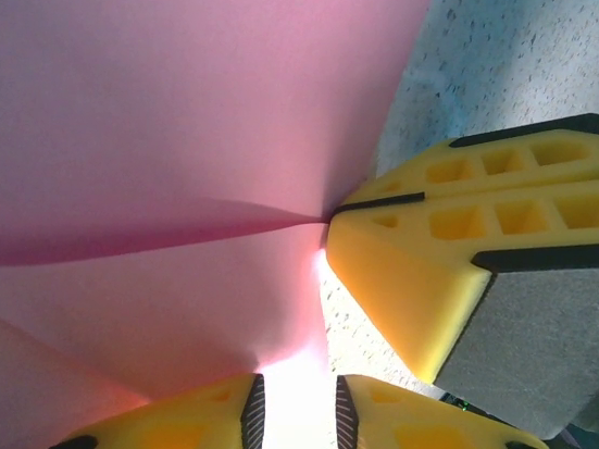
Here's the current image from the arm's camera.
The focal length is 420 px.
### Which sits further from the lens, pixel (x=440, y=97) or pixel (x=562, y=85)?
pixel (x=562, y=85)

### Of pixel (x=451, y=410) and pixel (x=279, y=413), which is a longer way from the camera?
pixel (x=279, y=413)

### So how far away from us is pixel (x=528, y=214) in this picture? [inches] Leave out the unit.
3.4

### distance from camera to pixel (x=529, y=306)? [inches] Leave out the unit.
2.9

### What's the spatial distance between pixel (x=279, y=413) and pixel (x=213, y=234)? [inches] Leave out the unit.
3.2

